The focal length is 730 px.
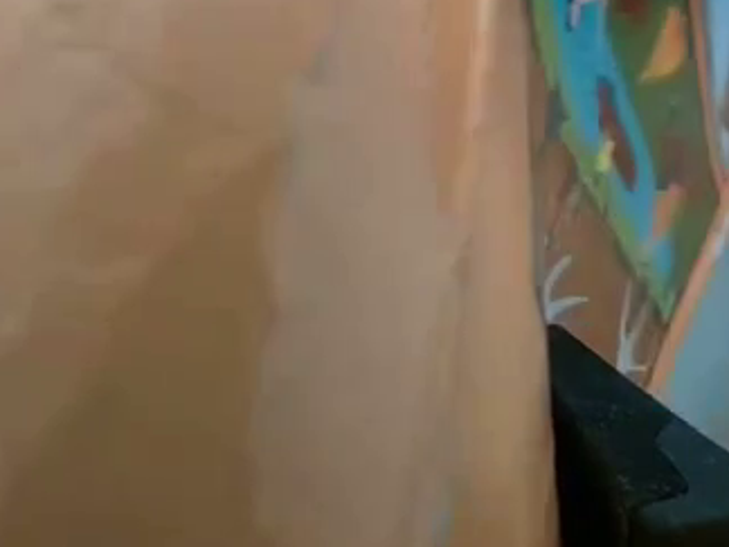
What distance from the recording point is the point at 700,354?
33.2 cm

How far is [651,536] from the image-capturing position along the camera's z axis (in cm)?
5.2

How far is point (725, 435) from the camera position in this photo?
1.021 ft

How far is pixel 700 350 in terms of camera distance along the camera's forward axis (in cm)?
33.3

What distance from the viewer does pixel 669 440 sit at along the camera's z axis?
66 millimetres
